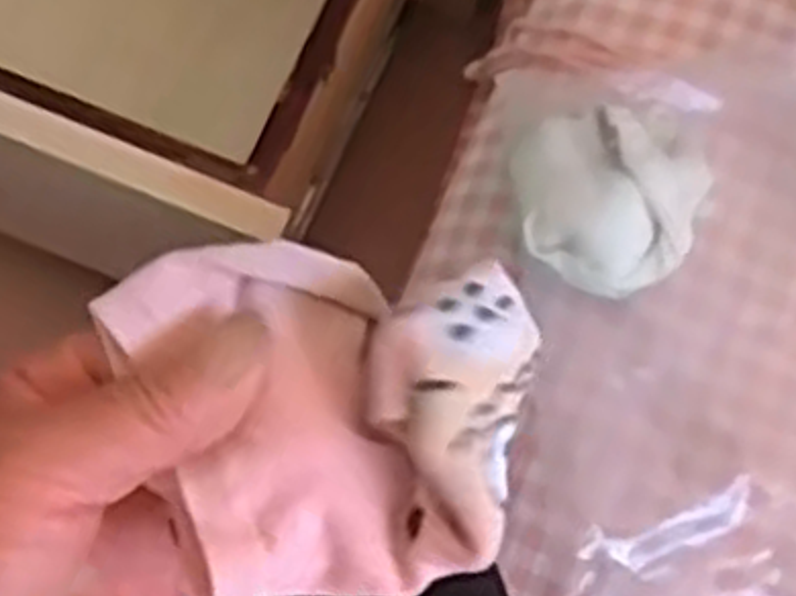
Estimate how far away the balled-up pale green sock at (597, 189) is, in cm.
53.4
